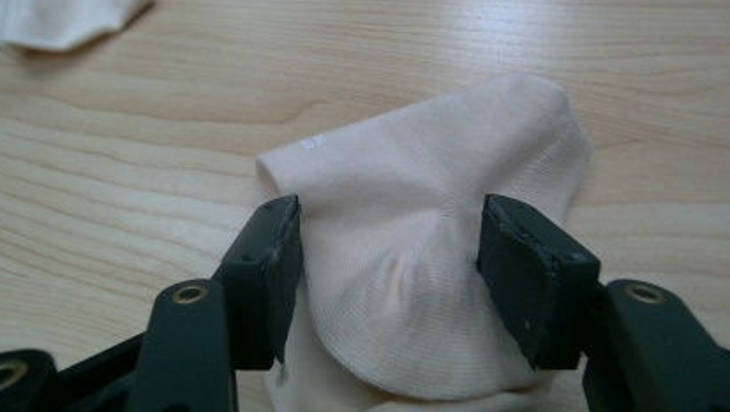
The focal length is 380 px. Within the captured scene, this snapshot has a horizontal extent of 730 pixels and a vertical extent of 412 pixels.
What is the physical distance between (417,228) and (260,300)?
4.4 centimetres

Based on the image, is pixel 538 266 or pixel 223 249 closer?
pixel 538 266

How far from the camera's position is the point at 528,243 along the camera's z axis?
7.3 centimetres

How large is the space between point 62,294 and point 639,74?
0.679 feet

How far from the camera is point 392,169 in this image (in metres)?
0.103

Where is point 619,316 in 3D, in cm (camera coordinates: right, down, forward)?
(4.0, 1.7, 6.1)

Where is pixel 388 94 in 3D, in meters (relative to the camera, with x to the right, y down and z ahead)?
(0.009, -0.042, 0.142)

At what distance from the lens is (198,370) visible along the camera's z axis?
0.170ft

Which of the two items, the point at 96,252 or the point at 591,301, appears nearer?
the point at 591,301

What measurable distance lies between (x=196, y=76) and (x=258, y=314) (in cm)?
12.3

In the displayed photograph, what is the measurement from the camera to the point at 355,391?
0.301 feet

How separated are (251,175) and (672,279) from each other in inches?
5.09

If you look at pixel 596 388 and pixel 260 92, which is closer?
pixel 596 388

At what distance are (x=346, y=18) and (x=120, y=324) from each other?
14.2cm

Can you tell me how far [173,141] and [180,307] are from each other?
0.316 feet

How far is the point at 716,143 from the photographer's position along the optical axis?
0.123 metres

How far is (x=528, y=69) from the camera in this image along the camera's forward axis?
5.62 inches

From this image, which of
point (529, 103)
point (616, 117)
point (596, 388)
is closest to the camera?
point (596, 388)

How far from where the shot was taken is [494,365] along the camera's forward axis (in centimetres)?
8.1

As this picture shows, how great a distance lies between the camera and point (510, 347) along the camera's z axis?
0.272 feet

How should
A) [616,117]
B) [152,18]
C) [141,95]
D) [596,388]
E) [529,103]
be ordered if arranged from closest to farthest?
[596,388], [529,103], [616,117], [141,95], [152,18]

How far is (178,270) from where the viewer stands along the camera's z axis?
117 millimetres

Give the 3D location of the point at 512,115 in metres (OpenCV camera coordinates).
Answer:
(0.041, -0.026, 0.108)
